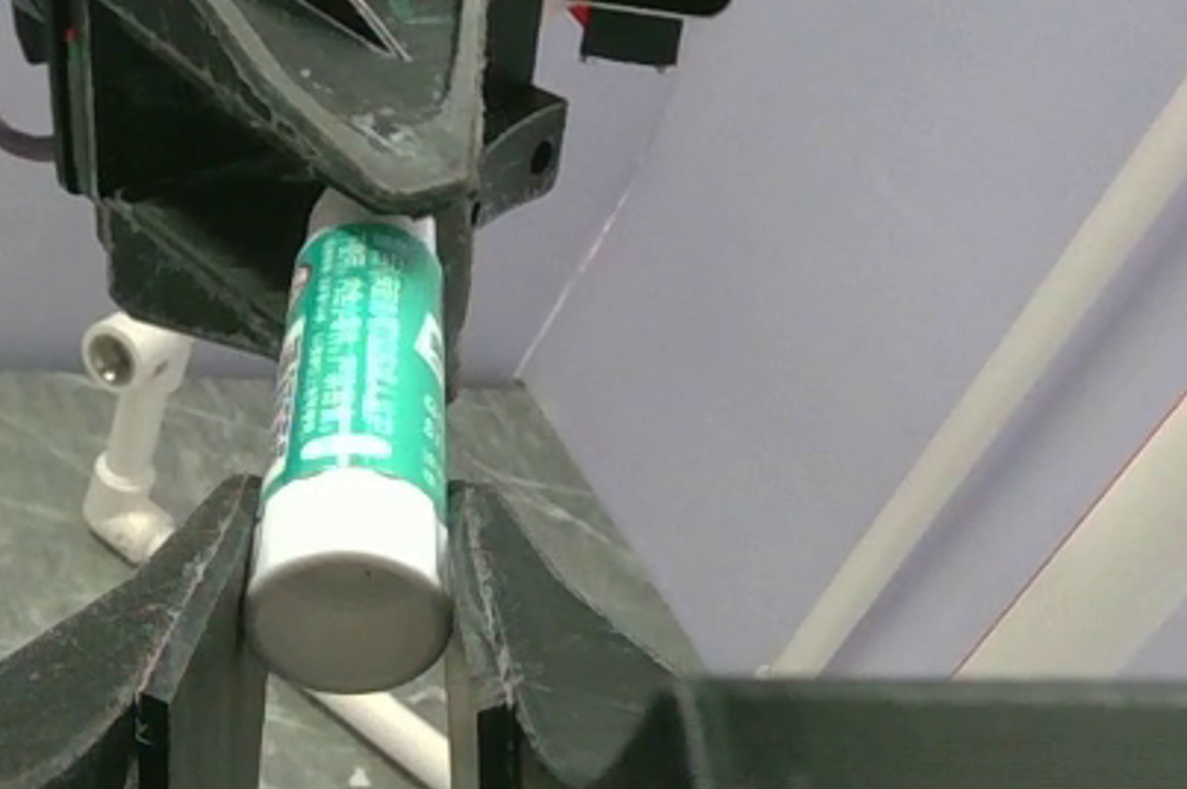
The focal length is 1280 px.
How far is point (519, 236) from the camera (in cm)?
95.7
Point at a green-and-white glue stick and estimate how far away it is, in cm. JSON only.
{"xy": [343, 596], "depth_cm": 11.7}
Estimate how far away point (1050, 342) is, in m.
0.62
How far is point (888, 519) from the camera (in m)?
0.70
